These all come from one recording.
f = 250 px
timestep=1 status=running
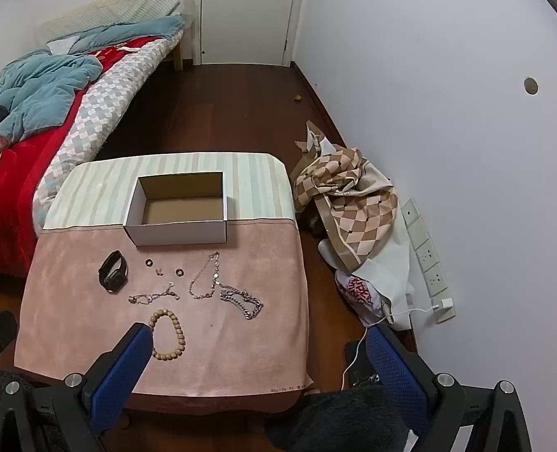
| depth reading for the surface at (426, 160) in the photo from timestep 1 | 0.747 meters |
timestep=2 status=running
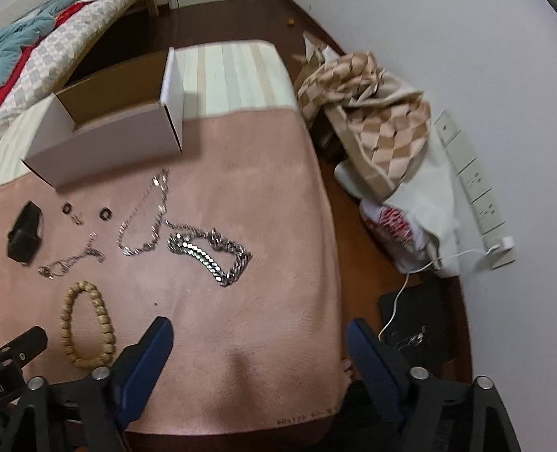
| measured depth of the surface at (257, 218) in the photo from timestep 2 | 0.225 meters |
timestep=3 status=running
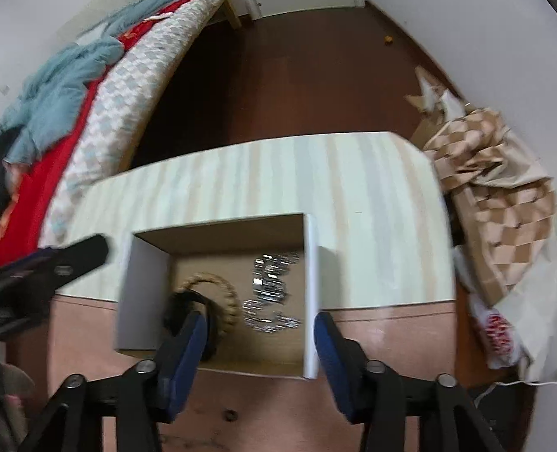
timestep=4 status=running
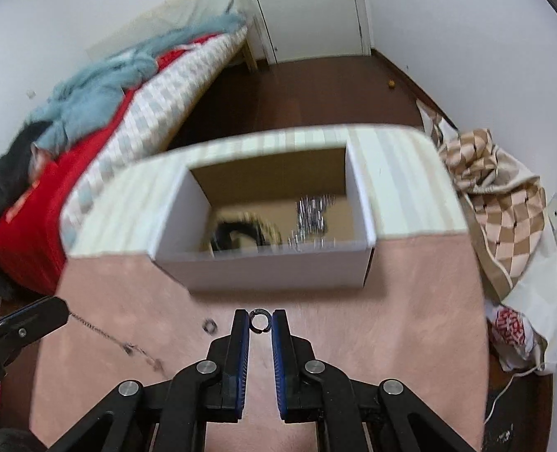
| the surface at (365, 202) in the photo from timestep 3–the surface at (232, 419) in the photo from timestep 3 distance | 0.260 meters |
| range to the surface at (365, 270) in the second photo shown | 0.674 meters |
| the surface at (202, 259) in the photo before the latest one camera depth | 0.271 meters |
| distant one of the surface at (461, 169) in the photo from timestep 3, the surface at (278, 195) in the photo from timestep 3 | the surface at (461, 169) in the photo from timestep 3 |
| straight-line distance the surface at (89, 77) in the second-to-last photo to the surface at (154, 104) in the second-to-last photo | 0.257 meters |
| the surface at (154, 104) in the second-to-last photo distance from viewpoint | 0.610 meters |
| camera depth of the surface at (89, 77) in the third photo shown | 0.514 meters |
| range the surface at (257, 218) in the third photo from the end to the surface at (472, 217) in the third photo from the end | 0.622 meters |
